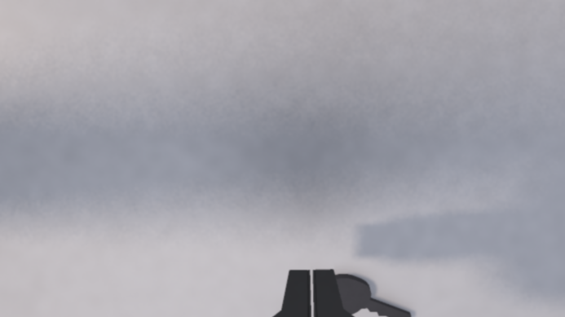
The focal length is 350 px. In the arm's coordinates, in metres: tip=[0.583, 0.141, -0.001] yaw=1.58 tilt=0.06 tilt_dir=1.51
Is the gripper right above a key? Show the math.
Key: pixel (362, 299)
Where the gripper would land: (307, 243)
Error right in the image ≈ 0.027 m
Error up in the image ≈ -0.036 m
Image right, in the arm's axes = (cos(yaw), sin(yaw)) = (cos(1.58), sin(1.58)) = (-0.009, 1.000)
Image up, in the arm's axes = (-sin(yaw), cos(yaw)) = (-1.000, -0.009)
Move = error right × image right + error up × image up = 0.027 × (-0.009, 1.000) + (-0.036) × (-1.000, -0.009) = (0.036, 0.027) m
Target = tip + move = (0.583, 0.141) + (0.036, 0.027) = (0.619, 0.168) m
Distance to move = √(0.036² + 0.027²) = 0.045 m
Lined up (within 0.02 m)? 0.045 ≥ 0.02, so no
